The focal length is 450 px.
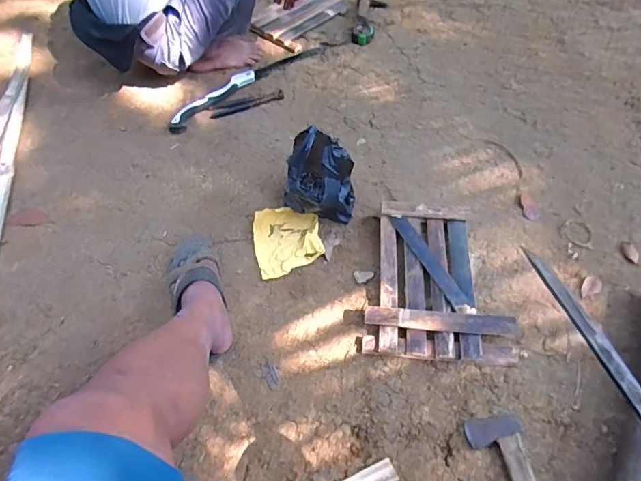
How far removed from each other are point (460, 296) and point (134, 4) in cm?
106.7

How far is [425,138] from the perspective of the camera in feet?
3.92

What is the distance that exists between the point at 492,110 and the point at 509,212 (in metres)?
0.38

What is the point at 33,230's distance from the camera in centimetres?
107.3

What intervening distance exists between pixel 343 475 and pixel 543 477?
33.1cm

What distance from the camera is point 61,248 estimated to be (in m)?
1.05

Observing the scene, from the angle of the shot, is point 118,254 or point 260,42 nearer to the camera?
point 118,254

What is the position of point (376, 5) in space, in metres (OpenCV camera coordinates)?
(0.206, -0.859, 1.637)

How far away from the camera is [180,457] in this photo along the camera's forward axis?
0.76 m

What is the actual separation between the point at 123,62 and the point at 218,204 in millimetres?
520

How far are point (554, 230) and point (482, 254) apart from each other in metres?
0.19

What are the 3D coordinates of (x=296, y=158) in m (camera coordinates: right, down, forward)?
(-0.048, -0.170, 0.931)

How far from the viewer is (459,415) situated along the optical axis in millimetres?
777

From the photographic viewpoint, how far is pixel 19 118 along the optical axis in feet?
4.30

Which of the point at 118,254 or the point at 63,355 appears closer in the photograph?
the point at 63,355

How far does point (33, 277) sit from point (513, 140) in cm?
121.6

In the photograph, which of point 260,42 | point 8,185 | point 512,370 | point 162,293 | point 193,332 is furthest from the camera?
point 260,42

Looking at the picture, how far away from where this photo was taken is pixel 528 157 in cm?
114.0

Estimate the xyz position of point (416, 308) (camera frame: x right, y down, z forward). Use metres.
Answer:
(0.189, 0.133, 0.869)

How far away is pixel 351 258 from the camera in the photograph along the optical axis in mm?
990

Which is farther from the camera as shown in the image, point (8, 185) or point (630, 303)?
point (8, 185)

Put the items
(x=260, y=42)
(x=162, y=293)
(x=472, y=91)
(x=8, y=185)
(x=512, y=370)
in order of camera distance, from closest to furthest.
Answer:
1. (x=512, y=370)
2. (x=162, y=293)
3. (x=8, y=185)
4. (x=472, y=91)
5. (x=260, y=42)

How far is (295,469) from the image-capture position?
0.74 metres
